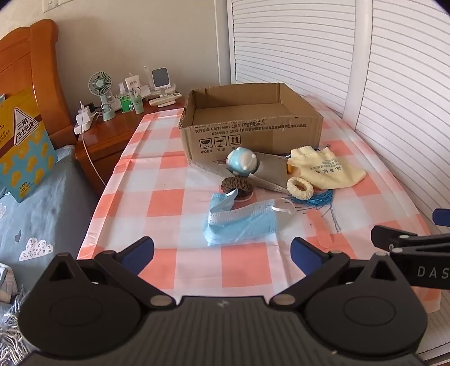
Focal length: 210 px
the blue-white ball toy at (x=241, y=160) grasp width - 1.8 inches.
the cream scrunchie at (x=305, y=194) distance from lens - 11.0 inches.
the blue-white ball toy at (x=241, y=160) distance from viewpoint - 12.2 inches.
